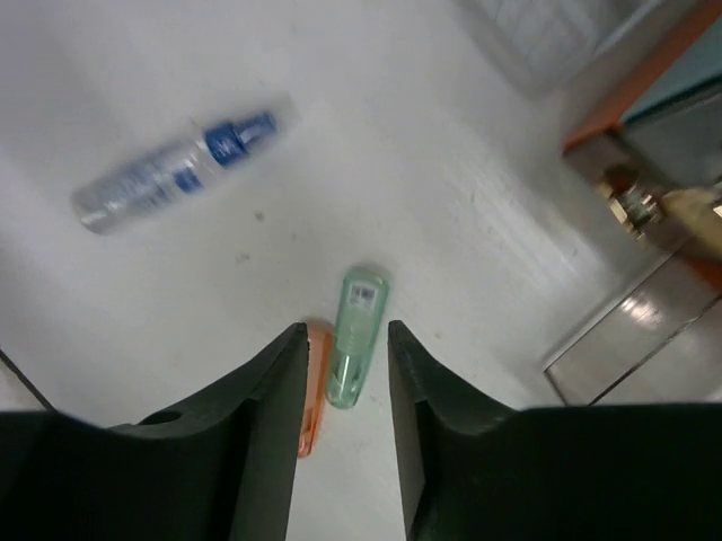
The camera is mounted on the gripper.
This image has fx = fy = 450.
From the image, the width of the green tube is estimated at 1 inch.
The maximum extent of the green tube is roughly 3 inches.
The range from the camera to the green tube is 10 inches.
